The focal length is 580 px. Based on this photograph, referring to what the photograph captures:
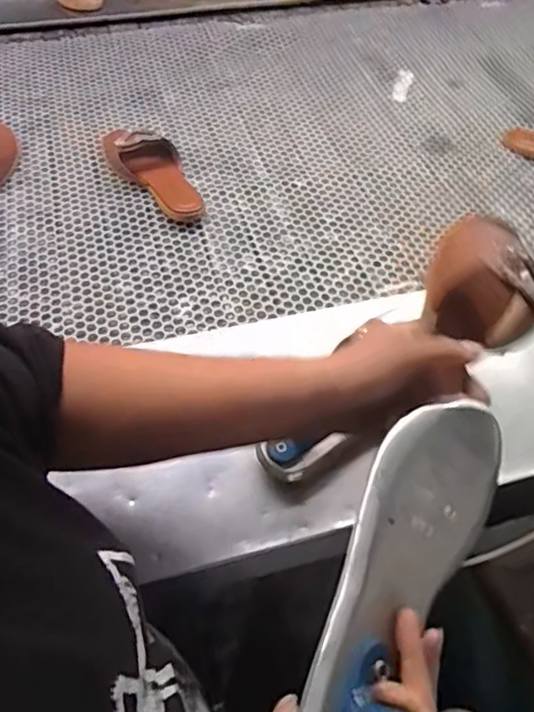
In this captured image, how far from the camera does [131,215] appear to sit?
0.806 metres

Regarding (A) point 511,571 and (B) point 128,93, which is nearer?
(A) point 511,571

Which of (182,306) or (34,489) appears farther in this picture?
(182,306)

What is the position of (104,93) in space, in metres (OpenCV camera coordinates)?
(-0.298, -0.481, 0.986)

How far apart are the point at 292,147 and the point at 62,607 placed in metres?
0.817

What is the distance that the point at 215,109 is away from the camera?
3.229 ft

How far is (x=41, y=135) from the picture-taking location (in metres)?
0.929

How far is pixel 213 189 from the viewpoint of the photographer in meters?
0.862

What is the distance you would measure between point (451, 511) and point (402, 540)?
47 mm

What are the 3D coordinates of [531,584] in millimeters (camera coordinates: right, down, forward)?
(243, 205, 592)

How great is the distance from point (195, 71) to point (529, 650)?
39.42 inches

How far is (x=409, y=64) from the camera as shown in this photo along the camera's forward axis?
110.4cm

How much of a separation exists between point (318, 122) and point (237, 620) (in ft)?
2.502

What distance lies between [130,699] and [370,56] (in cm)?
115.5

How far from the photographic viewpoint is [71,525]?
31.2cm

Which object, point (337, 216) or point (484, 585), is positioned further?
point (337, 216)

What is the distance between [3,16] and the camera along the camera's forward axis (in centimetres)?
114.9

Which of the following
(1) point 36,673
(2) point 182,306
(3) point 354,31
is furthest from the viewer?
(3) point 354,31

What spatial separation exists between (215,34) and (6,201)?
608 millimetres

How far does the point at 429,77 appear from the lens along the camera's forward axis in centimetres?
108.2

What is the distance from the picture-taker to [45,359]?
0.444 m

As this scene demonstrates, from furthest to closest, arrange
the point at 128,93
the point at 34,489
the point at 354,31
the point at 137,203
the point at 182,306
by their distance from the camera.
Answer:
the point at 354,31 > the point at 128,93 > the point at 137,203 > the point at 182,306 > the point at 34,489

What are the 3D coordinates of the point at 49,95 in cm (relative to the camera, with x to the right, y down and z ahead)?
(-39.7, -47.6, 97.9)
